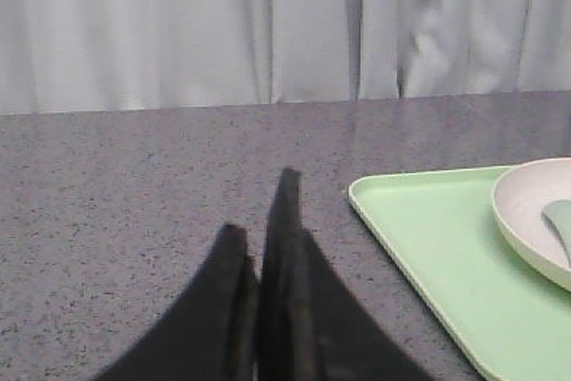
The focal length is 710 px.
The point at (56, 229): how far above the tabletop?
~0.0 centimetres

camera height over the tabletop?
~27.7 centimetres

